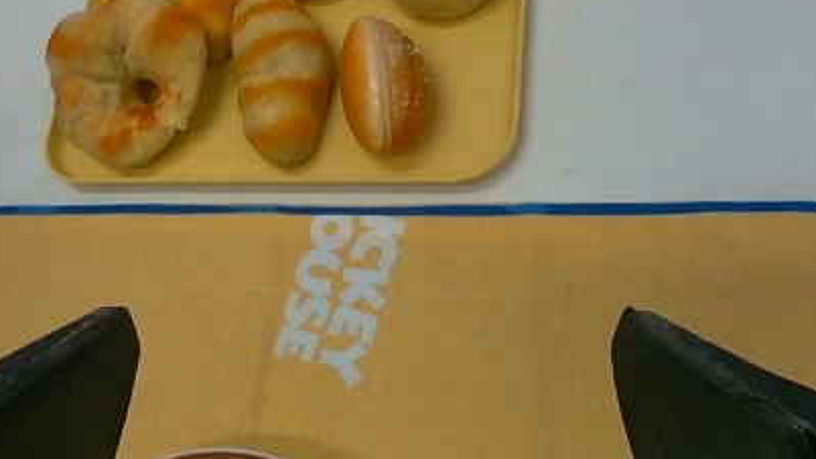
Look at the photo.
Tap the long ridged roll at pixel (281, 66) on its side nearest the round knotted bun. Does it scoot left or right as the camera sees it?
right
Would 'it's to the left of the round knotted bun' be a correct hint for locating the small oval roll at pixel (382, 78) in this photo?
no
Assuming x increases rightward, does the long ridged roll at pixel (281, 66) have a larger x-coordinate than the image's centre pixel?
no
